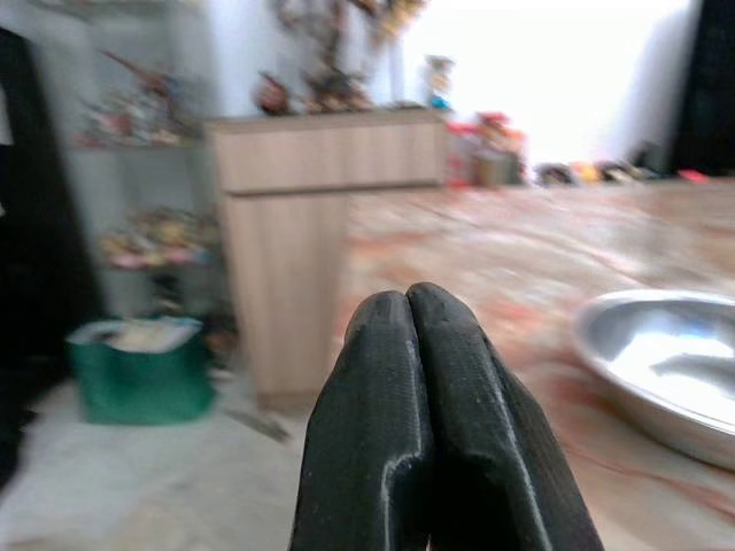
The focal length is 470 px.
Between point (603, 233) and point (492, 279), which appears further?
point (603, 233)

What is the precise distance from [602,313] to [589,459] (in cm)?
11.5

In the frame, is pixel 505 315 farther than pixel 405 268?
No

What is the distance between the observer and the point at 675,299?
340 mm

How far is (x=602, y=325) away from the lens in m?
0.327

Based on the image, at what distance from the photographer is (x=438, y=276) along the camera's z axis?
53.5 cm

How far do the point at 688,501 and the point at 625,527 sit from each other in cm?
4.1

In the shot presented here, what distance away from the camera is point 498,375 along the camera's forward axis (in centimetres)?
6.7

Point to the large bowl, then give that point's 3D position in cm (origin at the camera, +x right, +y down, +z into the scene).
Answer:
[671,367], at (21.3, 6.5, 32.4)

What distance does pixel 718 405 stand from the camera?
11.45 inches

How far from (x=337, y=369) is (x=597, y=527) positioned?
213 millimetres

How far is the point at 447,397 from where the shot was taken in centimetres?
6.2

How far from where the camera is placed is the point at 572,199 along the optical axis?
35.02 inches

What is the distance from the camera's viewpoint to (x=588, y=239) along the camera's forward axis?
0.646 meters

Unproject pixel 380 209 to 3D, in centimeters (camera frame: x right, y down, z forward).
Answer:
(1.9, -12.3, 85.4)

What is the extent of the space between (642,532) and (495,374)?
0.213 meters

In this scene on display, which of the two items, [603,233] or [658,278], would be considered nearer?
[658,278]

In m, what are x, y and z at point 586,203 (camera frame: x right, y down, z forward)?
(0.404, -0.136, 0.861)
